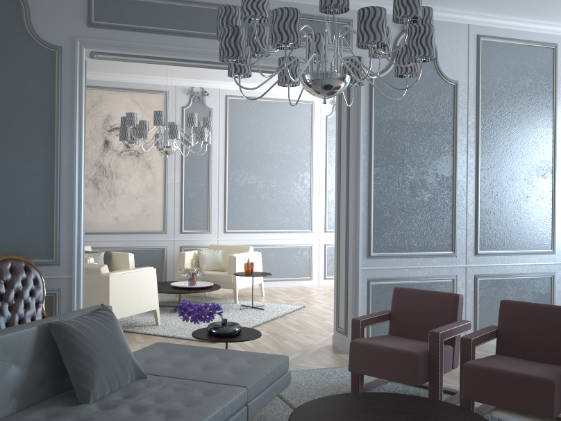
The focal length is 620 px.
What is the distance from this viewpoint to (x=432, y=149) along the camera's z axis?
5.03m

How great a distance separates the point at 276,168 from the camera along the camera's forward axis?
27.7ft

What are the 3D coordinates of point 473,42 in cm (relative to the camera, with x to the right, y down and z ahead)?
(160, -140, 515)

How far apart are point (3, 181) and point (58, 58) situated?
876mm

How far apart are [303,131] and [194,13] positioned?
4366 mm

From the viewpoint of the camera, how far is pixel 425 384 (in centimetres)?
395

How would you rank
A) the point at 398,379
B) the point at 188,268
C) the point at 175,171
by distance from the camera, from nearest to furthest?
1. the point at 398,379
2. the point at 188,268
3. the point at 175,171

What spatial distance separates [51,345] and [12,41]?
229cm

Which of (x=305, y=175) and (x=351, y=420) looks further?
(x=305, y=175)

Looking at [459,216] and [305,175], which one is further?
[305,175]

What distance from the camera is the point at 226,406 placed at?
2.48 metres

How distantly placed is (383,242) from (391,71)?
1355 millimetres

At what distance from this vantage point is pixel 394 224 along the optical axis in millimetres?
4913

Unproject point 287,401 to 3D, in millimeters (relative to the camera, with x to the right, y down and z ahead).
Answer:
(37, 1117, 3618)

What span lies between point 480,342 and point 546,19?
10.6 ft

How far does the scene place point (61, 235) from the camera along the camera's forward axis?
4.02 m

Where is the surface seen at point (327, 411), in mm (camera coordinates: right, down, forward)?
(209, 900, 2783)

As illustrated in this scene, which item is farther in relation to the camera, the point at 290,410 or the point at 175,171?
the point at 175,171

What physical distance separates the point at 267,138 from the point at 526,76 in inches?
150

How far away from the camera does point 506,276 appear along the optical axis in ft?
17.4

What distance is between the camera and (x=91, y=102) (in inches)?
297

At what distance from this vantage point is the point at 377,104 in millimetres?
4840

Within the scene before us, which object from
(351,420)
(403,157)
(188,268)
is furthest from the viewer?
(188,268)
